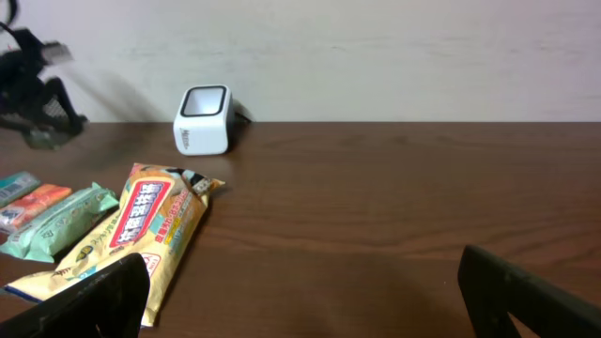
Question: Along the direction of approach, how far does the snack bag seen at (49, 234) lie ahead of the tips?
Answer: 18.7 cm

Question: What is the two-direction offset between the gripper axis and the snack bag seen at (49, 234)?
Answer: left by 26.3 cm; down by 12.5 cm

